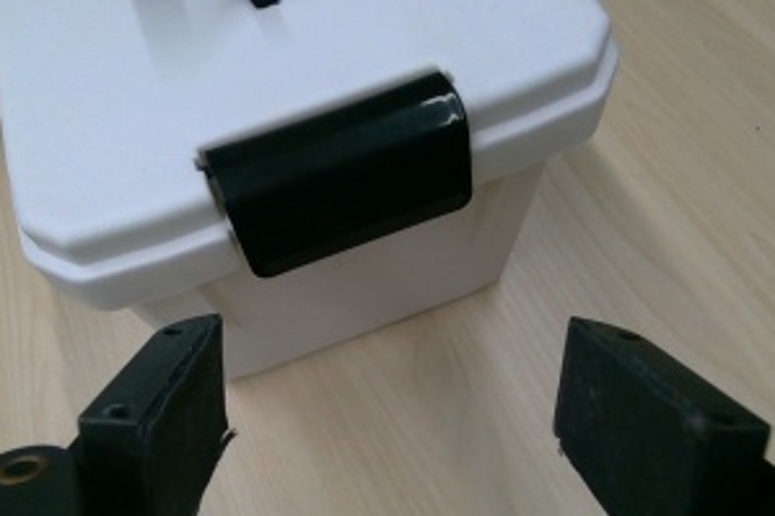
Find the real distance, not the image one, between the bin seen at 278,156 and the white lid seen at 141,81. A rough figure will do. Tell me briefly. Estimated: 5cm.
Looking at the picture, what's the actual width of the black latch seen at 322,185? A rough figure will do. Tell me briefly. Roughly 4cm.
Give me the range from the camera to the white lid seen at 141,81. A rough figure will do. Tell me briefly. Looks like 16cm.
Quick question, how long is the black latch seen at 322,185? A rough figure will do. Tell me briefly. around 7cm
